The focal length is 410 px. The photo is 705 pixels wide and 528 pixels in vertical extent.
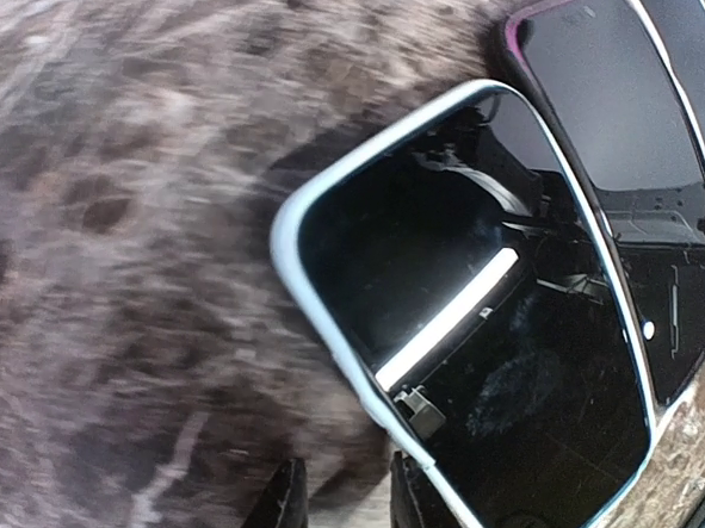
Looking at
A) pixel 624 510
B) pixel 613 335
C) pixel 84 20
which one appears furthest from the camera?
pixel 624 510

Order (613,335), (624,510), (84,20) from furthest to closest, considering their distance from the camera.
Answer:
(624,510) → (613,335) → (84,20)

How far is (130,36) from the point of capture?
7.9 centimetres

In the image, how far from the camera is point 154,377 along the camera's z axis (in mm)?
86

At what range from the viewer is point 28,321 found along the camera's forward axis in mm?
77

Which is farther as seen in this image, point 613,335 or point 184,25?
point 613,335

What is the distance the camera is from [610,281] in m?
0.105

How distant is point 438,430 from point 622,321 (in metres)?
0.067

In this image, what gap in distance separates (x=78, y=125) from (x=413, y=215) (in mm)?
83

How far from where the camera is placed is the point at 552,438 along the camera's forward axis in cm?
10.2

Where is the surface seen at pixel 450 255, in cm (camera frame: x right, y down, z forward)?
(2.3, -0.2, 9.4)

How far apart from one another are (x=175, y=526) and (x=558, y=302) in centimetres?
12.0

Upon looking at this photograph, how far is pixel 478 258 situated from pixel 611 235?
0.158 feet

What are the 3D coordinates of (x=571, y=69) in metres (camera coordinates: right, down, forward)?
(0.067, -0.059, 0.103)

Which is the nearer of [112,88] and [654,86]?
[112,88]

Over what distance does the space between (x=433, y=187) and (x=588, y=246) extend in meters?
0.050

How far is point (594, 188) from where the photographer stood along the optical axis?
10.4cm

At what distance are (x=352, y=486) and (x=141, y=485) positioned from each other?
5.6 cm

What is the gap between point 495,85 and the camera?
0.096 m

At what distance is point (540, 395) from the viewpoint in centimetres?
10.1

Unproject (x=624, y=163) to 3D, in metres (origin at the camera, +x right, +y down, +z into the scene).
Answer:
(0.087, -0.031, 0.108)

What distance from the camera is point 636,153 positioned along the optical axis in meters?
0.110
